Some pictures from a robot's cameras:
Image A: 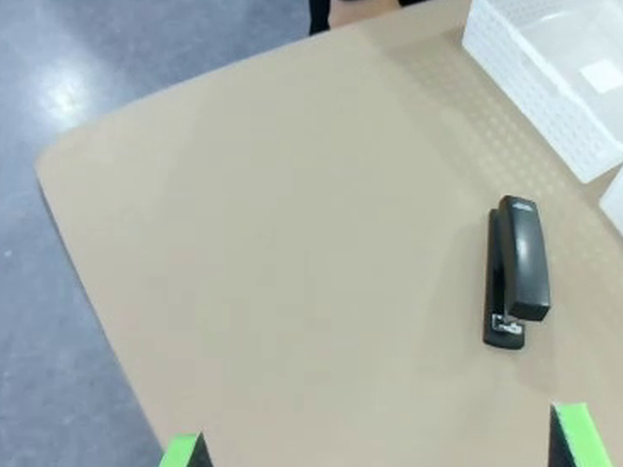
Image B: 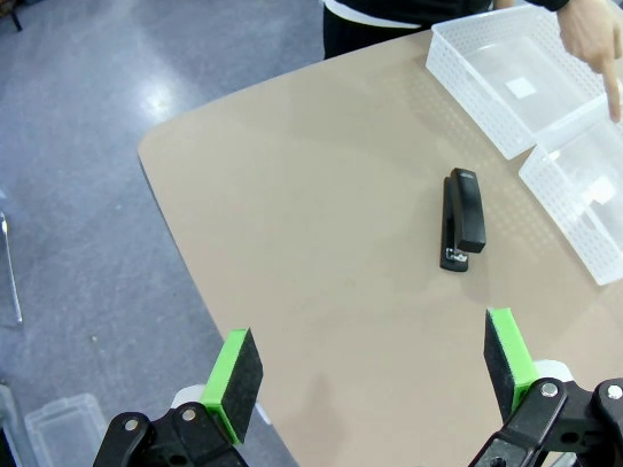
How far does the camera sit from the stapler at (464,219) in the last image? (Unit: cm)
approximately 42.6 centimetres

